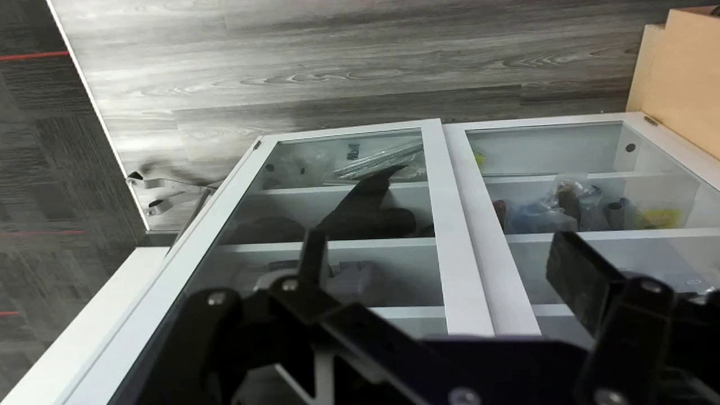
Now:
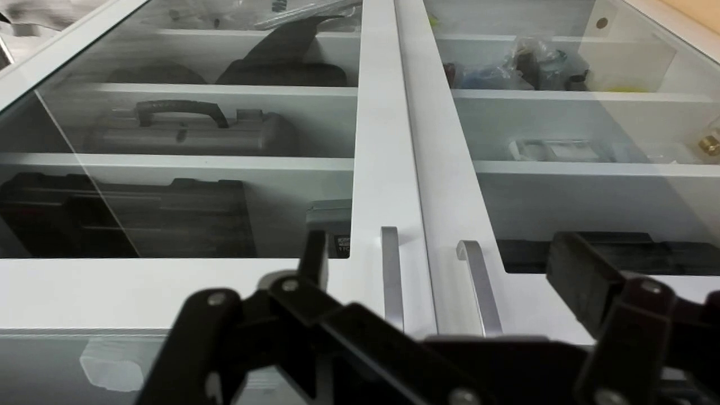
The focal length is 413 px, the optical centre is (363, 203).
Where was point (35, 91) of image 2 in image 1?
[202, 262]
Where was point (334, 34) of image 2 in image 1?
[404, 184]
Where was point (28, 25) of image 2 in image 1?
[155, 179]
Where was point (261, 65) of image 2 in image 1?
[350, 216]
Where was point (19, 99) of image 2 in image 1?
[195, 270]
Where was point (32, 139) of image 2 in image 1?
hidden
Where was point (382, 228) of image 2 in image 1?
hidden
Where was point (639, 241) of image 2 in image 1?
hidden
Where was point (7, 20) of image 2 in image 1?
[140, 177]
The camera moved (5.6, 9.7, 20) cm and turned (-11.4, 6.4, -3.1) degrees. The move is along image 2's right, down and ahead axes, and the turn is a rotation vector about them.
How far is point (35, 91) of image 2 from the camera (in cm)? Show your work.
Match in image 1: (202, 262)
Lens distortion: small
Corrected for the turn = (202, 262) rotated by (11.4, -6.4, 3.1) degrees = (147, 170)
Shift in x = 147 − 35 = 112 px
Pixels from centre = 147 − 363 = -216 px
Depth = (focal length × move right − pixels from centre × move ahead) / shift = (413 × 5.6 − (-216) × 20) / 112 = (2312.8 − (-4320)) / 112 = 6632.8 / 112 = 59.2 cm
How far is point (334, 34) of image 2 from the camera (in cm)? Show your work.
Match in image 1: (404, 184)
Lens distortion: small
Corrected for the turn = (404, 184) rotated by (11.4, -6.4, 3.1) degrees = (361, 101)
Shift in y = 101 − 34 = 67 px
Pixels from centre = 101 − 203 = -102 px
Depth = (focal length × move down − pixels from centre × move ahead) / shift = (413 × 9.7 − (-102) × 20) / 67 = (4006.1 − (-2040)) / 67 = 6046.1 / 67 = 90.2 cm
